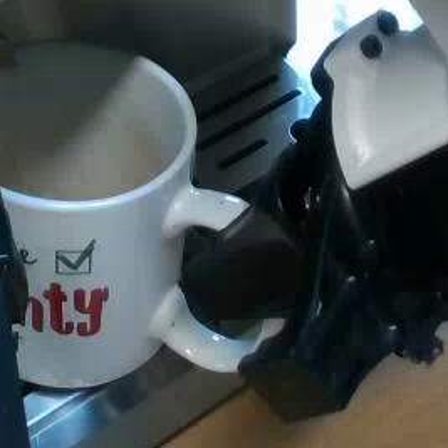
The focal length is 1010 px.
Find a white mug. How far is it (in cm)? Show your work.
Pixel: (93, 125)
Edge pixels: (113, 51), (151, 354)
Apparent size = √((151 - 113)² + (354 - 51)²) = 305 px
Actual size ≈ 10.8 cm
Depth = focal length · actual size / apparent size = 1010 · 10.8 / 305 = 35.8 cm
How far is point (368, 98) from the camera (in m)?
0.24
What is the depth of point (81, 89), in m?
0.35
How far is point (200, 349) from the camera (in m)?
0.35
